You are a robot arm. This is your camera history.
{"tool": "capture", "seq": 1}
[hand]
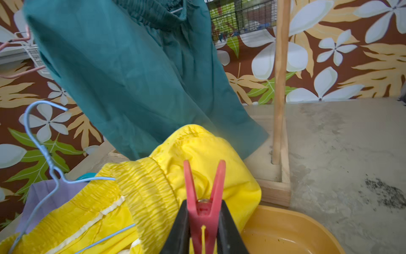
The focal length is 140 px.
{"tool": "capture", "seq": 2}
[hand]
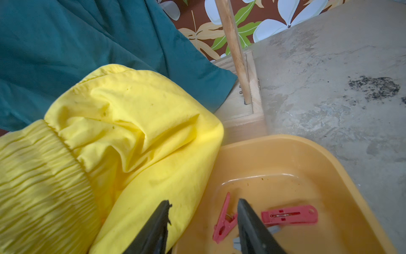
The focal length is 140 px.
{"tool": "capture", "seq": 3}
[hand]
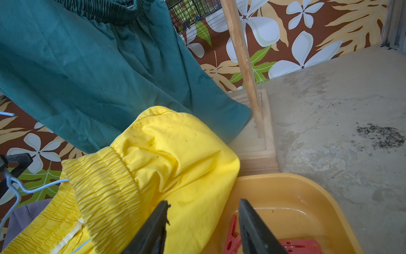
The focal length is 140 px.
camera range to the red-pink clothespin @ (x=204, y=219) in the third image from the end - 7.7 cm
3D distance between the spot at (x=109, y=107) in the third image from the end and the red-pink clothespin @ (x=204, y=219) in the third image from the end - 16.9 cm
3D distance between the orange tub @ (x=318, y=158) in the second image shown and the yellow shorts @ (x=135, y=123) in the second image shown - 18.2 cm
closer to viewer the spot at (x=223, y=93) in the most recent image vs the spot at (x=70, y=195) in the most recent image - The spot at (x=70, y=195) in the most recent image
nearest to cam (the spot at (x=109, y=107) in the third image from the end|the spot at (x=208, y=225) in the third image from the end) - The spot at (x=208, y=225) in the third image from the end
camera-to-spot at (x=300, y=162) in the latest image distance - 26.5 cm
